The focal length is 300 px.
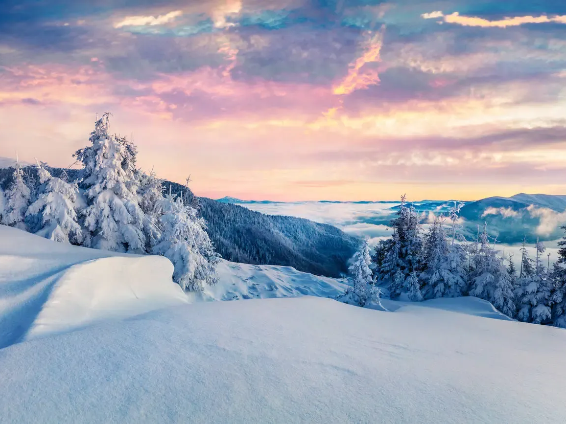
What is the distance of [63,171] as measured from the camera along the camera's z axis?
61.0 ft

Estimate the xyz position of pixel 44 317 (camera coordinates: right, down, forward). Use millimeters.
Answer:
(-5045, 2232, 6333)

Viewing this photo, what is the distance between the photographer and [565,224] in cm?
2453

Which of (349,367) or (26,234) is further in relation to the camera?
(26,234)

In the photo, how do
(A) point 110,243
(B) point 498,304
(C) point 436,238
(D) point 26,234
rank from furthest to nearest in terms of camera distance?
(C) point 436,238
(B) point 498,304
(A) point 110,243
(D) point 26,234

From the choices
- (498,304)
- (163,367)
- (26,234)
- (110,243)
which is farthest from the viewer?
(498,304)

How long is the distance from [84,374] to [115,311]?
161 inches

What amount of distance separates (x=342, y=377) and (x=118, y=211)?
696 inches

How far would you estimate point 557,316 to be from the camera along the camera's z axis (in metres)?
24.4

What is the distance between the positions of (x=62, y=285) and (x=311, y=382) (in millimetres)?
6825

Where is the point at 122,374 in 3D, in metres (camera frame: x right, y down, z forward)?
(-2.26, 2.30, 4.21)

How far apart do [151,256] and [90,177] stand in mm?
10302

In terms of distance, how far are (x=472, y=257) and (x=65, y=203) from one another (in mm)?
33787

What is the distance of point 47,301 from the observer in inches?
269

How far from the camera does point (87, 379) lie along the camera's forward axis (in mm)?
4067

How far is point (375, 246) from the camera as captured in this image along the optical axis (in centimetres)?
3842

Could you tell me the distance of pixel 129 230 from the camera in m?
18.3

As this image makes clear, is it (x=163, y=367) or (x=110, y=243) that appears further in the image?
(x=110, y=243)

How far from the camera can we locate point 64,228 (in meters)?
16.8

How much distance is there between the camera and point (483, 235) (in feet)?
94.0

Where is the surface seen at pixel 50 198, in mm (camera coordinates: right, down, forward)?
(-12921, -756, 16634)

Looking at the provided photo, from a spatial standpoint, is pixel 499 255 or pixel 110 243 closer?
pixel 110 243

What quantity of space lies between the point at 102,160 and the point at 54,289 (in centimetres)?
1311
